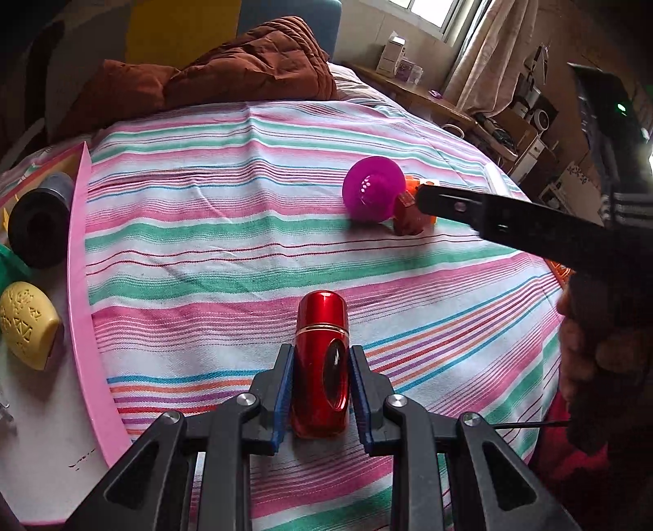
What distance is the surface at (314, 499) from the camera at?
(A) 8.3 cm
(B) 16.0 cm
A
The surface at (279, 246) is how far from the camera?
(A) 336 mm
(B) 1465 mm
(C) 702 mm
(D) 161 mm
D
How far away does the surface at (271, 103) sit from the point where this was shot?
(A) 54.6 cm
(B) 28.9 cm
B
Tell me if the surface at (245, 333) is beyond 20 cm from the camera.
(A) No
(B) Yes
A
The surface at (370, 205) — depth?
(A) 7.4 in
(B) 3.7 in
A
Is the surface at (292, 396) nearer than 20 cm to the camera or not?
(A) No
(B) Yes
B
